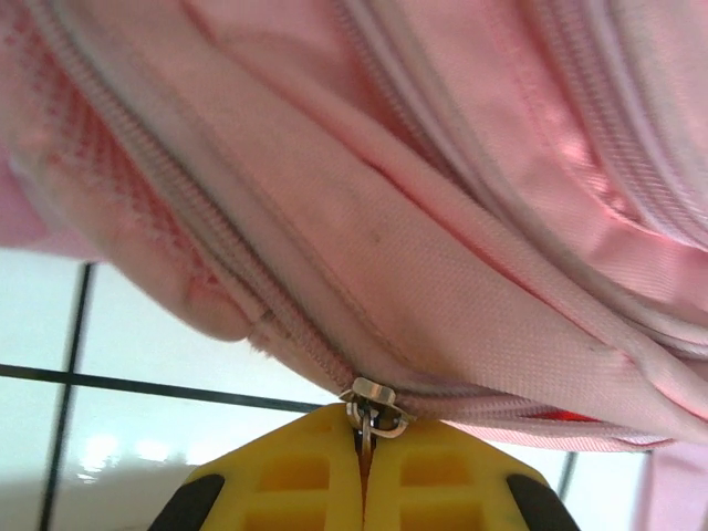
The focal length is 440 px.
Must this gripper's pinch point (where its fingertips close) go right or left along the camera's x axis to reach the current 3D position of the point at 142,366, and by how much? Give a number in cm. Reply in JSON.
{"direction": "left", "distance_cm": 7.3}

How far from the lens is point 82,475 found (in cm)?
14.8

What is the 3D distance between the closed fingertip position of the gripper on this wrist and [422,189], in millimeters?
58

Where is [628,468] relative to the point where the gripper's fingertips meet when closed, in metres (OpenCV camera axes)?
(0.124, 0.056, 0.102)

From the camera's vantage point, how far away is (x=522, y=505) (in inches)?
2.23

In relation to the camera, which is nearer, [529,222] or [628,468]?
[529,222]

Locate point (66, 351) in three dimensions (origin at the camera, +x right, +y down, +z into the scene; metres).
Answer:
(-0.094, 0.027, 0.142)

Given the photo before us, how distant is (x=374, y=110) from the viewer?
118 mm

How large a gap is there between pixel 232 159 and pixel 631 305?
4.49 inches

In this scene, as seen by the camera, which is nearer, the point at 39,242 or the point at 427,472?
the point at 427,472

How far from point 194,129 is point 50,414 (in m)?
0.113

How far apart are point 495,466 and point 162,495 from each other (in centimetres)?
13.5

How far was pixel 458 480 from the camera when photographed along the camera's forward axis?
6.8cm

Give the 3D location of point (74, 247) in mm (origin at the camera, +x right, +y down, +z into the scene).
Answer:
(-89, -7, 139)

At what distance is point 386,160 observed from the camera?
11.0 centimetres

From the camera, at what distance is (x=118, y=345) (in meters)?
0.145

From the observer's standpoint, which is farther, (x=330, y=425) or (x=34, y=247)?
(x=34, y=247)

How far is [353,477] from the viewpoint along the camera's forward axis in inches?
2.49

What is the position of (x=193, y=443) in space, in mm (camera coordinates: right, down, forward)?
(-56, 62, 154)

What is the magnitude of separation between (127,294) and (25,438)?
5.9 centimetres

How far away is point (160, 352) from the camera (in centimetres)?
14.8

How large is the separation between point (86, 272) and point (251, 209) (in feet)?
0.255

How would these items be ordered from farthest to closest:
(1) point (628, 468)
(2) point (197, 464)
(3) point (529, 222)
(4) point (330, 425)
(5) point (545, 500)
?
(1) point (628, 468) > (2) point (197, 464) > (3) point (529, 222) > (4) point (330, 425) > (5) point (545, 500)

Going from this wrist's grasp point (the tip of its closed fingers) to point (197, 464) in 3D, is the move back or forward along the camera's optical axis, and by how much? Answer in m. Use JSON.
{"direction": "forward", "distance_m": 0.062}

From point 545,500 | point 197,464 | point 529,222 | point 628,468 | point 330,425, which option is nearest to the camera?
point 545,500

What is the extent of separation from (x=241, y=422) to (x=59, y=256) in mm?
82

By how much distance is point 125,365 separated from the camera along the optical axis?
146 millimetres
